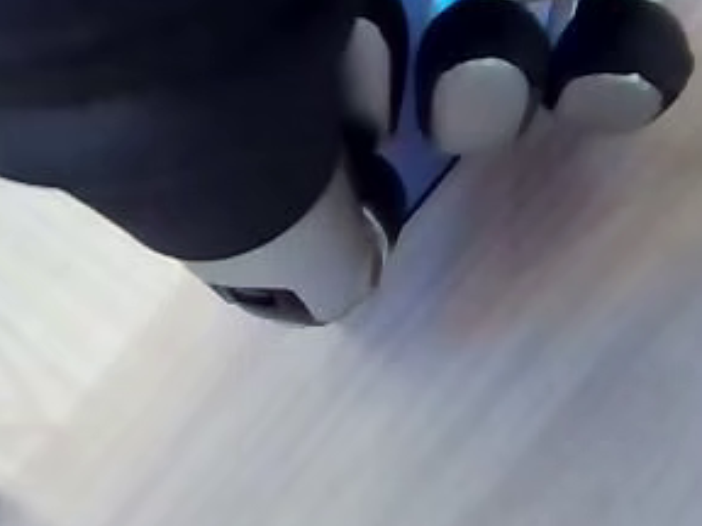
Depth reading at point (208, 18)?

2.3 inches

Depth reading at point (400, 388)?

5.3 inches

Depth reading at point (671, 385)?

3.4 inches

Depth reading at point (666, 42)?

4.3 inches

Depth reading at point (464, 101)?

4.6 inches

